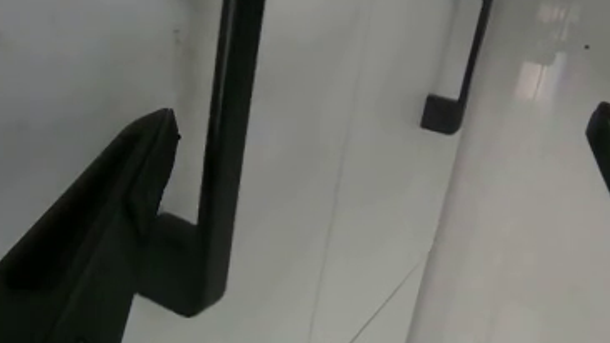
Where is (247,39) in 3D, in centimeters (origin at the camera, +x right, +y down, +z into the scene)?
(-1.4, -3.2, 13.0)

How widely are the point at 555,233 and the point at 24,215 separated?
0.441 metres

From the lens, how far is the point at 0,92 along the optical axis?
11.2cm

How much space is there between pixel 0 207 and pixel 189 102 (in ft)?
0.183

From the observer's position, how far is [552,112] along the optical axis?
1.476 feet

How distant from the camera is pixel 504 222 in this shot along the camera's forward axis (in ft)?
1.596

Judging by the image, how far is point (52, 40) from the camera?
0.117 m

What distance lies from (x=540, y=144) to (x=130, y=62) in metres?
0.406

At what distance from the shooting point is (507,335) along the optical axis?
49.2 centimetres

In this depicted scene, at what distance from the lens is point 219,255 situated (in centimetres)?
15.0

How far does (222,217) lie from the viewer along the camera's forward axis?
0.145m

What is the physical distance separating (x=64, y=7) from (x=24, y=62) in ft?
0.047

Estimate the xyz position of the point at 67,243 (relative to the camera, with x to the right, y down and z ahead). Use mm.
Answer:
(-39, 12, 92)

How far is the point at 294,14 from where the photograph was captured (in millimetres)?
192

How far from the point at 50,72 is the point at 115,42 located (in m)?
0.017

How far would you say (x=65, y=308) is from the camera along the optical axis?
0.079m

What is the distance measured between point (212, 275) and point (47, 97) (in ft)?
0.202

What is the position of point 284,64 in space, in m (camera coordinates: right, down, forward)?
(-0.007, -0.039, 0.196)
